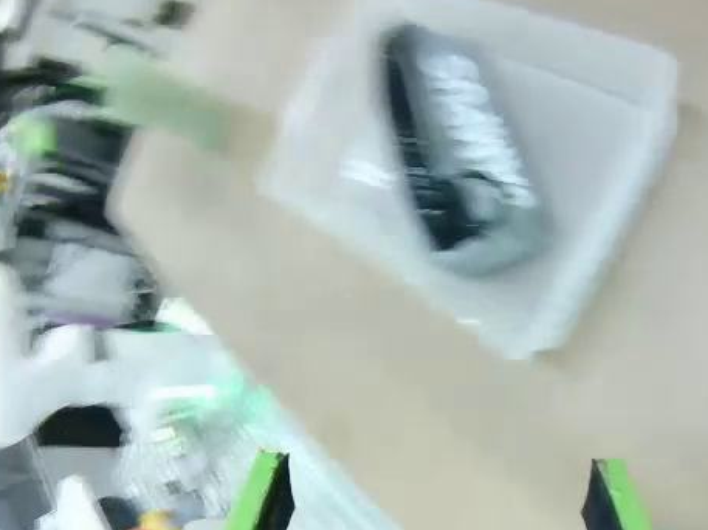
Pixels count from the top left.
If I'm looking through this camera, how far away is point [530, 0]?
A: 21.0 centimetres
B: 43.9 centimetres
B
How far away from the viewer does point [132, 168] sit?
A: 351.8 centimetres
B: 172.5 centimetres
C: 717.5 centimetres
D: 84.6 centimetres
D
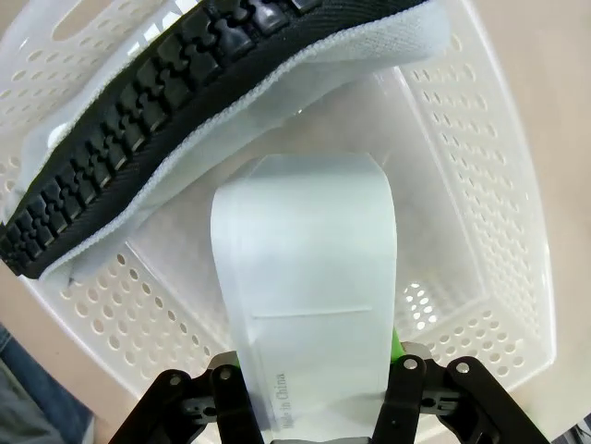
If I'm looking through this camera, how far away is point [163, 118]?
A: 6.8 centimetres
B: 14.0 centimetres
A
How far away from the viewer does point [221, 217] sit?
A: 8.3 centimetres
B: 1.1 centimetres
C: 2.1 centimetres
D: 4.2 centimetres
A
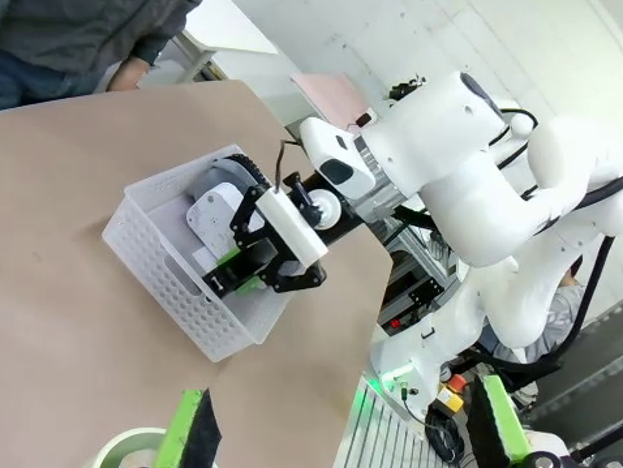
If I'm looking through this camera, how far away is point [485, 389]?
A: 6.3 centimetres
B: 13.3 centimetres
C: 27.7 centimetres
B
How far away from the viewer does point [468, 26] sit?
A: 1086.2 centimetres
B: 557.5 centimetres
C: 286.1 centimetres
C
